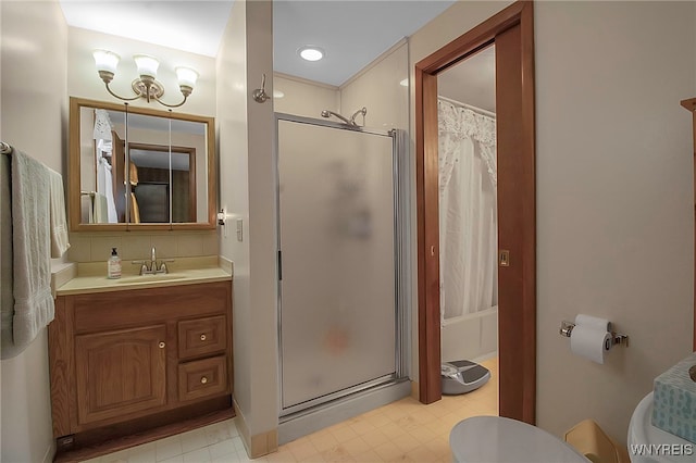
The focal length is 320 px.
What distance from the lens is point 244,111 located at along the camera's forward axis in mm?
1669

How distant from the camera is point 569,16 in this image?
1.34 meters

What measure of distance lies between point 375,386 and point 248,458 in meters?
0.87

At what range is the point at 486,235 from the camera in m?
3.09

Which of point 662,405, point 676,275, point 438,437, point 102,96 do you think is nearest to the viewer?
point 662,405

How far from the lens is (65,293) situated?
1.64 meters

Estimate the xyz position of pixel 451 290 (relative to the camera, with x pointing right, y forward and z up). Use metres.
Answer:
(0.94, 2.86, -0.54)

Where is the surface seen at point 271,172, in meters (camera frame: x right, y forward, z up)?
(-0.41, 1.68, 0.32)

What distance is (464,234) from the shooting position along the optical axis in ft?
9.63

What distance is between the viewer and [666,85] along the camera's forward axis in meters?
1.08

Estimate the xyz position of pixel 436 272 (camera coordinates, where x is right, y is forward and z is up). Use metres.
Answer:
(0.61, 2.16, -0.28)

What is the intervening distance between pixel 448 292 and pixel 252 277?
1.86 meters

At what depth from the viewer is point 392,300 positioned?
7.30 feet

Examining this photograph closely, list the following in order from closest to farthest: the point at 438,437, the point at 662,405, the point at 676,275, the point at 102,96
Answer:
the point at 662,405, the point at 676,275, the point at 438,437, the point at 102,96

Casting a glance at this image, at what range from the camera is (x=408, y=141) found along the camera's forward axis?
2199 millimetres

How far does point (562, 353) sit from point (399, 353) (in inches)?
42.9

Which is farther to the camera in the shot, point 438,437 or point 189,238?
point 189,238

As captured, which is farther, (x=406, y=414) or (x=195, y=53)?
(x=195, y=53)

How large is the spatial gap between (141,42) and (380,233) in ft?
7.19

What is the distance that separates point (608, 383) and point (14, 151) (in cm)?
230

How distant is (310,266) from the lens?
189 centimetres

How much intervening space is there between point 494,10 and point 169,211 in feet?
7.86
